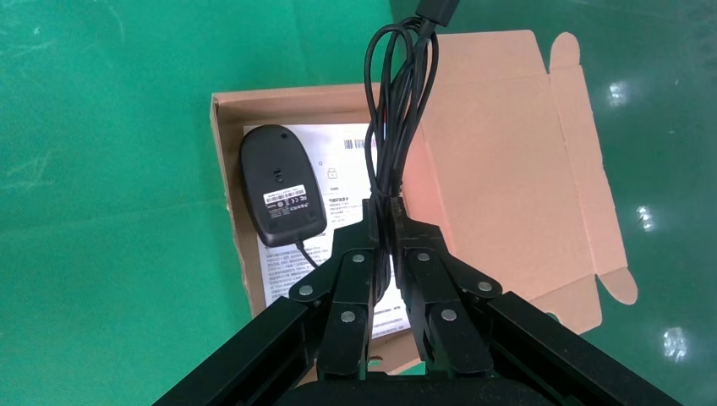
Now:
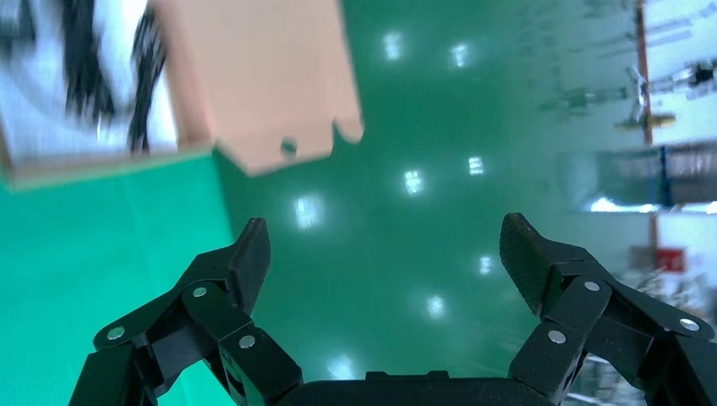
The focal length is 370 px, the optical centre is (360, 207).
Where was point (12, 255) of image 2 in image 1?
out of view
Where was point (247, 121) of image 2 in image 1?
hidden
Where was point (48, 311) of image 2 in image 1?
out of view
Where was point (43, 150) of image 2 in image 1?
hidden
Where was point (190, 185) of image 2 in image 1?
hidden
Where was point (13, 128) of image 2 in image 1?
hidden
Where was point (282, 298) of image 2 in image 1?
out of view
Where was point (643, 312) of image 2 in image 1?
on the gripper
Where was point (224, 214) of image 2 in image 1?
hidden
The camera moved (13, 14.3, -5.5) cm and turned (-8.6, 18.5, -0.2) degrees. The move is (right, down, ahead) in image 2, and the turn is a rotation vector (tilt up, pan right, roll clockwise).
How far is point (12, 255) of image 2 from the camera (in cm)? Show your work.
In image 1: out of view, so can't triangulate
Estimated depth ≈ 33.2 cm
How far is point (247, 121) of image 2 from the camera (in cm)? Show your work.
In image 1: hidden, so can't triangulate
Estimated depth ≈ 42.4 cm
